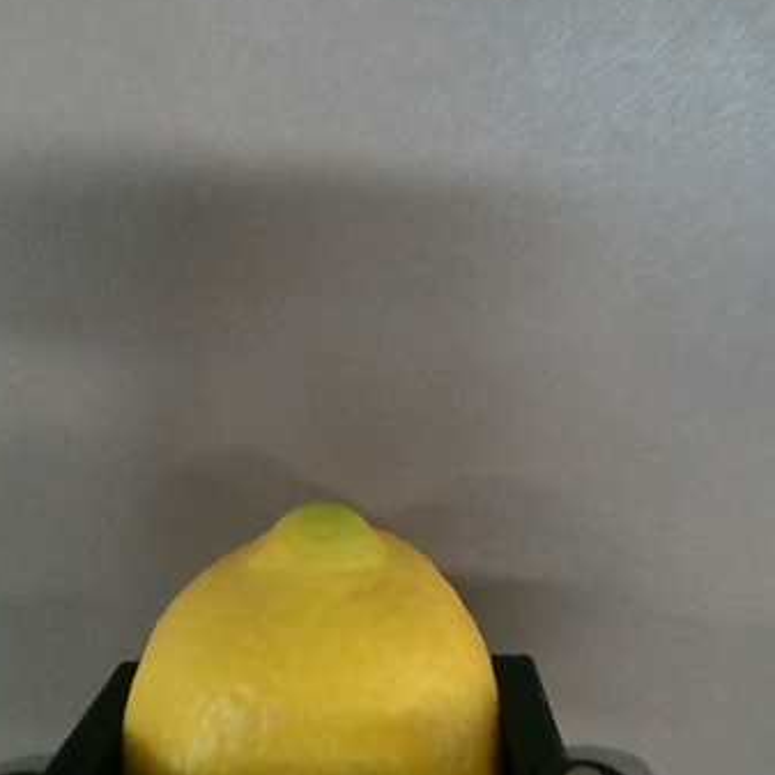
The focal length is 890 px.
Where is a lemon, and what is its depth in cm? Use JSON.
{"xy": [313, 727], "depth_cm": 12.7}
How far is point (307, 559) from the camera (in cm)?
14.7
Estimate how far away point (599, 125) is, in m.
0.16
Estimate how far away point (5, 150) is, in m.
0.16
